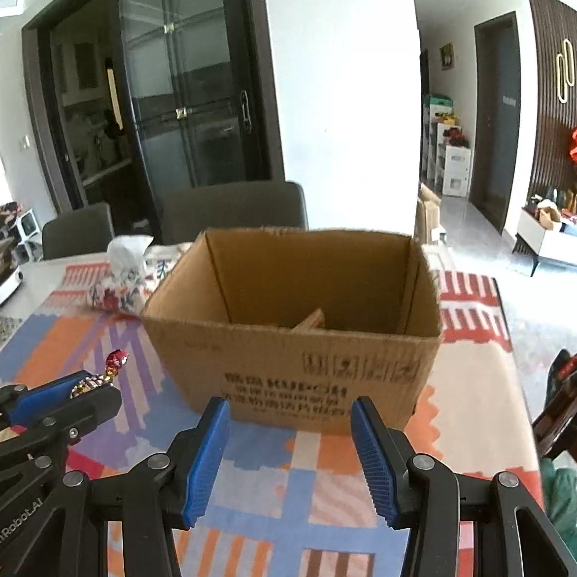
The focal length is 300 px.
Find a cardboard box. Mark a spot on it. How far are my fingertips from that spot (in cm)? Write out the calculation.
Where the fingertips would meet: at (293, 405), depth ≈ 12.9 cm
Cardboard box: at (383, 355), depth ≈ 18.9 cm
Forward = object depth - fingertip depth = 18.9 - 12.9 = 6.0 cm
Right of the fingertips ≈ 5.8 cm
Down from the fingertips ≈ -1.5 cm
Distance = √(forward² + right² + down²) = √(6.0² + 5.8² + (-1.5)²) = 8.5 cm
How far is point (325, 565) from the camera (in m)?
0.190
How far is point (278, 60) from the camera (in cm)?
87.6
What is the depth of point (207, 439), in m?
0.089
